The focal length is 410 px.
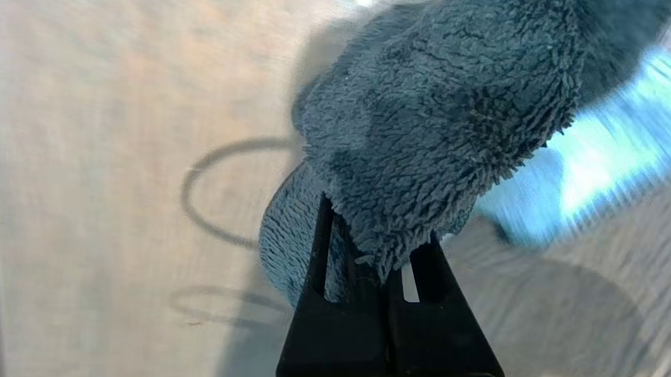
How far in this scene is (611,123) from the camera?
0.154 m

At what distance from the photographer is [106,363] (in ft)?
1.155

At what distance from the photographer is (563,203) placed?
0.562 ft

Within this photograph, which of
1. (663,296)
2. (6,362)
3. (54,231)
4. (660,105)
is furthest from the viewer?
(6,362)

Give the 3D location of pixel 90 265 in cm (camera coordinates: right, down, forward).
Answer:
(-19.0, 6.0, 31.5)

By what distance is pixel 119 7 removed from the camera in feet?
0.747

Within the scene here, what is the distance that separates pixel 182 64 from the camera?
227 mm

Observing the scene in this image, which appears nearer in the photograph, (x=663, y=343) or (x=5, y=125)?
(x=663, y=343)

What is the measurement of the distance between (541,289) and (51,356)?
1.391ft

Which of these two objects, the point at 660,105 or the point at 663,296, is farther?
the point at 663,296

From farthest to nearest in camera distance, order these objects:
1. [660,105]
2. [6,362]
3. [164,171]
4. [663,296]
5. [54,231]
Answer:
[6,362] > [54,231] > [164,171] > [663,296] > [660,105]

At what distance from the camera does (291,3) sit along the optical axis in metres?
0.196

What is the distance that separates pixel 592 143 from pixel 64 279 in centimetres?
37.6

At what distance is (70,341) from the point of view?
0.360 meters

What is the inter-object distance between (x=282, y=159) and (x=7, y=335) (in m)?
0.375

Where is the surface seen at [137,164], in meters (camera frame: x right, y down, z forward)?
(-0.127, -0.016, 0.263)

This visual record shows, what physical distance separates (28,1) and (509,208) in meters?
0.295

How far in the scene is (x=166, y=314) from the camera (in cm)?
30.2

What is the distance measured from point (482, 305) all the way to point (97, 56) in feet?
0.856

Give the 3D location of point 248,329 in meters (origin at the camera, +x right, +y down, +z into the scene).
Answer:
(-0.059, 0.096, 0.277)

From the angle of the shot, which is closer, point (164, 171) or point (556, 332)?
point (556, 332)

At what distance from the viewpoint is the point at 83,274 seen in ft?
1.056
